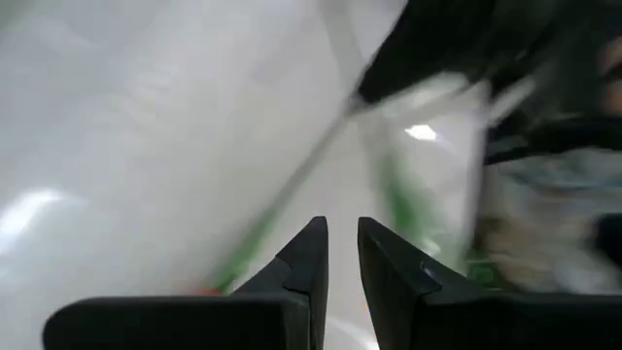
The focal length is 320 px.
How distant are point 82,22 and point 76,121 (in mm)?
85

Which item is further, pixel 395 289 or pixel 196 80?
pixel 196 80

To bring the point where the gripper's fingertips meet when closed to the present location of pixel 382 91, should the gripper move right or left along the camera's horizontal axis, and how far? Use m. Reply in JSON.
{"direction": "right", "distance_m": 0.034}

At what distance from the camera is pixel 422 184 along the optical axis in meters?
0.491

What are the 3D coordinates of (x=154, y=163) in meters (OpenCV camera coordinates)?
(-0.135, -0.012, 0.264)

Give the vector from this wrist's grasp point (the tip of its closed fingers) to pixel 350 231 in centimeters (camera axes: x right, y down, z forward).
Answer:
(3.4, 4.6, 27.2)

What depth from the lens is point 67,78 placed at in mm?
240

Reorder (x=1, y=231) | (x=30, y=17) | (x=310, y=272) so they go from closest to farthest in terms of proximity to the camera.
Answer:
(x=310, y=272) < (x=1, y=231) < (x=30, y=17)

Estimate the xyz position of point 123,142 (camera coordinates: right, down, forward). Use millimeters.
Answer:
(-154, -29, 254)

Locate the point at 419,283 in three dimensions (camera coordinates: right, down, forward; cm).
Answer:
(2.1, 2.1, 6.3)

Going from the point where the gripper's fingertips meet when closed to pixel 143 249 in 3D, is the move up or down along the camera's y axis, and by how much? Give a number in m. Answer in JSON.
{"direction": "down", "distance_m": 0.037}

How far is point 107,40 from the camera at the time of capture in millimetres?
263

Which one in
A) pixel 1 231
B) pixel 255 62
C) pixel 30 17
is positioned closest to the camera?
pixel 1 231

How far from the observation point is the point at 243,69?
339mm

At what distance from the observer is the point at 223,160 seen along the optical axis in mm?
302

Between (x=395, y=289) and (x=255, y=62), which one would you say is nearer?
(x=395, y=289)

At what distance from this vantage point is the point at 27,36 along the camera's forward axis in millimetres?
230

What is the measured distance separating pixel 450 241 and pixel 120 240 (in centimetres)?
45.6

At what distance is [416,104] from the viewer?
1.750 ft

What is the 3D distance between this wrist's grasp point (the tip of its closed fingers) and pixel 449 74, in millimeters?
127

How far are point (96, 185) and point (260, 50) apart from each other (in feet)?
0.723

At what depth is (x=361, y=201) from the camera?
1.323 feet

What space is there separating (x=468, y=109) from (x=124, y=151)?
0.637 m

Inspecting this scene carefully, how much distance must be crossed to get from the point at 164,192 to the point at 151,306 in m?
0.253

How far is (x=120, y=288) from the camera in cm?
23.0

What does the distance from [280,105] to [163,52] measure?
127mm

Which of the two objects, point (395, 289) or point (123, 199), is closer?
point (395, 289)
